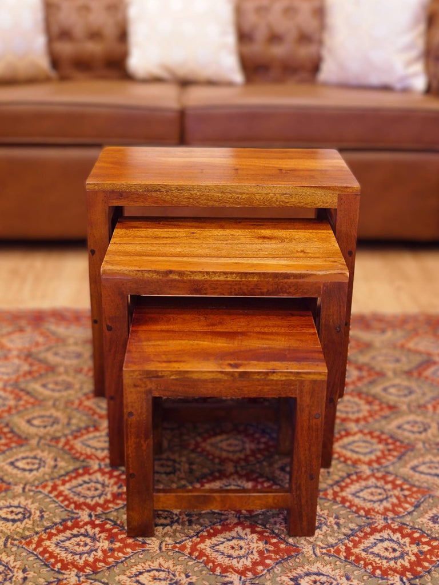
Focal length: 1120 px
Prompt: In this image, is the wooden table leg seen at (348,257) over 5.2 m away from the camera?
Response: no

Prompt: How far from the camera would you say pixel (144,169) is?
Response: about 2.21 m

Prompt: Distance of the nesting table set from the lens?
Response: about 2.07 m

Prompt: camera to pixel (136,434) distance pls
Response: about 1.94 m

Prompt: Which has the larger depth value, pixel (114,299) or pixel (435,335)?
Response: pixel (435,335)

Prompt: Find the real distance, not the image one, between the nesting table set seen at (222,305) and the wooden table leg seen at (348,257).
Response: about 0.27 m

